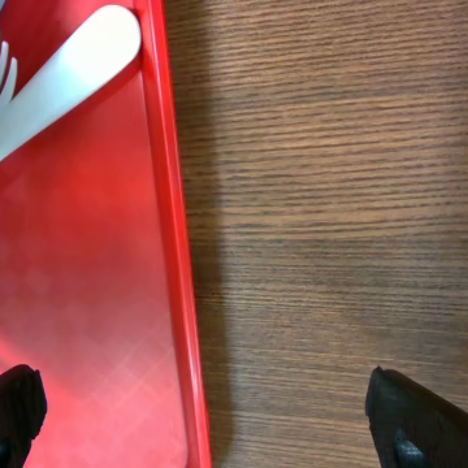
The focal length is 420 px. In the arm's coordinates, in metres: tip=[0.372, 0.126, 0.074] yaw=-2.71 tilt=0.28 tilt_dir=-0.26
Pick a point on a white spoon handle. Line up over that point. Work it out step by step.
White spoon handle: pixel (98, 51)
Spot straight below the gripper: (250, 267)
Gap right in the image ~ -0.058 m
Gap up in the image ~ 0.083 m
Image right, in the arm's axes = (cos(yaw), sin(yaw)) = (cos(-2.71), sin(-2.71)) = (-0.908, -0.418)
Image up, in the arm's axes = (-sin(yaw), cos(yaw)) = (0.418, -0.908)
Move = gap right * image right + gap up * image up = -0.058 * (-0.908, -0.418) + 0.083 * (0.418, -0.908) = (0.087, -0.051) m
Goal = tip + move = (0.372, 0.126) + (0.087, -0.051) = (0.459, 0.075) m
Distance to move = sqrt(0.087**2 + (-0.051)**2) = 0.101 m
Lined up already (within 0.02 m)? 0.101 >= 0.02, so no
